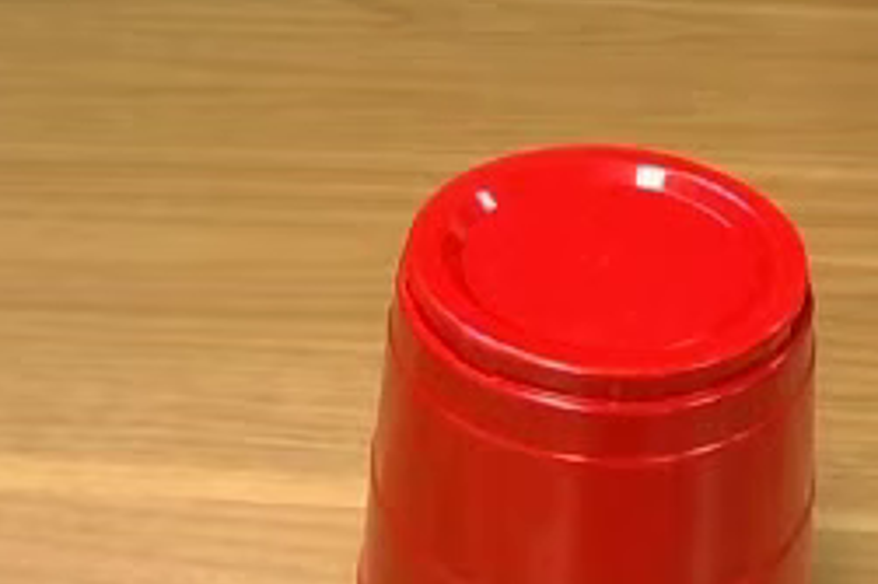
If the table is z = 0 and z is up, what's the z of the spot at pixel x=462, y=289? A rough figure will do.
111 millimetres.

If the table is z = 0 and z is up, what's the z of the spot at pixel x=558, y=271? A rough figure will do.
111 millimetres.

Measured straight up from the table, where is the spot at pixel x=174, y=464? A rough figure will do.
0 millimetres.

